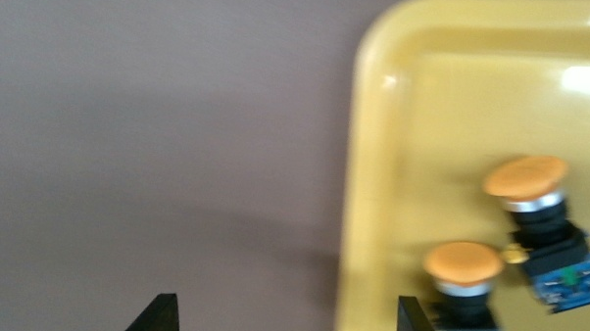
How far is it from the fingertips to the yellow tray at 471,84?
A) 561 mm
B) 295 mm
C) 82 mm
D) 156 mm
=> D) 156 mm
